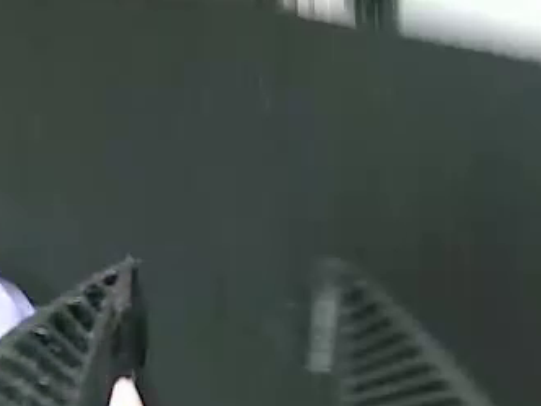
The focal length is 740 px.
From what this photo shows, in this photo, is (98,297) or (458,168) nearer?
(98,297)

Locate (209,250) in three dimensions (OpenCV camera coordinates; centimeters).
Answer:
(-2.4, 1.9, 29.2)

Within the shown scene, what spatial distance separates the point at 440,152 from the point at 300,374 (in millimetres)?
117

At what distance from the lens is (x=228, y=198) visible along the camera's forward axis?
0.30 m

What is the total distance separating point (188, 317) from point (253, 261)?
0.03m

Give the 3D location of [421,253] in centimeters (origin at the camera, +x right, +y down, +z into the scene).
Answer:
(6.2, 2.0, 31.4)

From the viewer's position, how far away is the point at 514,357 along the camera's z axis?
1.019ft

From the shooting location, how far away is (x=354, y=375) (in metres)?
0.10

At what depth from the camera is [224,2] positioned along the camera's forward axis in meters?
0.33

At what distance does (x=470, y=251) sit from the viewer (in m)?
0.32

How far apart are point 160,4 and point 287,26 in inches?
2.30

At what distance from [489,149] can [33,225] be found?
0.20m

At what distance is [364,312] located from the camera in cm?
11.7

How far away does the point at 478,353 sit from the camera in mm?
308

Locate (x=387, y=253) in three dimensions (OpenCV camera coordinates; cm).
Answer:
(4.7, 2.0, 31.0)

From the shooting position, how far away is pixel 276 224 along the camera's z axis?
0.992 ft

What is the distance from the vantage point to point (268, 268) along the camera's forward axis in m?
0.30

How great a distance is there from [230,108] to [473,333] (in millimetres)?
134

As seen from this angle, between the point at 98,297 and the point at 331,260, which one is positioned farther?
the point at 331,260

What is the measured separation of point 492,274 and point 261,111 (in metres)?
0.12

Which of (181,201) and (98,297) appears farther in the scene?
(181,201)
